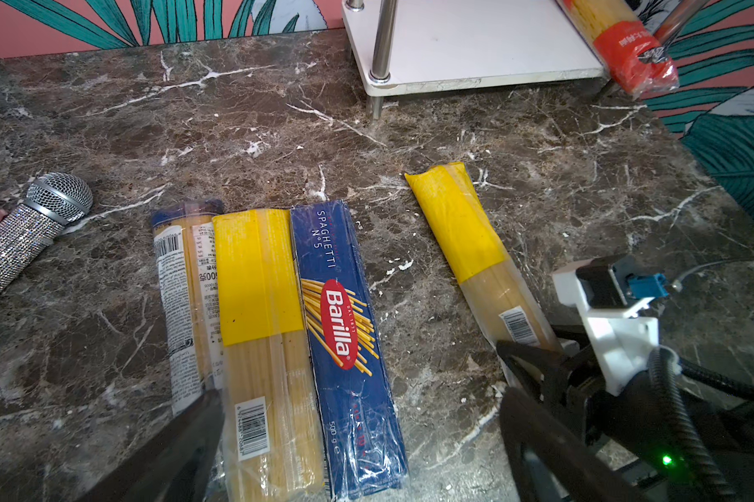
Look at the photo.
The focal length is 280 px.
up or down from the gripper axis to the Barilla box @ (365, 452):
Down
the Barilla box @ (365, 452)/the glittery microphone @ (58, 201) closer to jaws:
Barilla box
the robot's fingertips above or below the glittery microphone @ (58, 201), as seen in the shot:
Below
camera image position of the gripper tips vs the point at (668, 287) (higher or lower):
Lower
